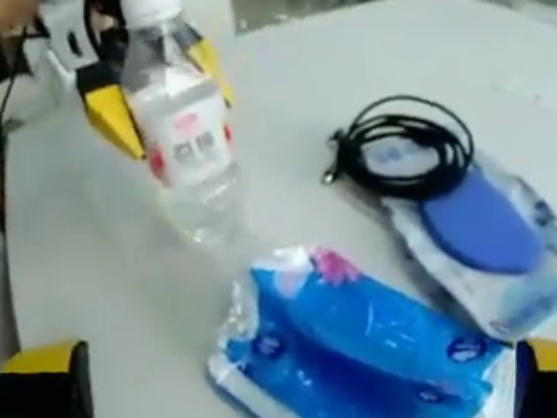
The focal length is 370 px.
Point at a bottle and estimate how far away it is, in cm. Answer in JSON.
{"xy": [179, 110], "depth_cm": 18.2}
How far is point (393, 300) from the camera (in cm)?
19.0
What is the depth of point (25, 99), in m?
1.171
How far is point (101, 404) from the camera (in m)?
0.159
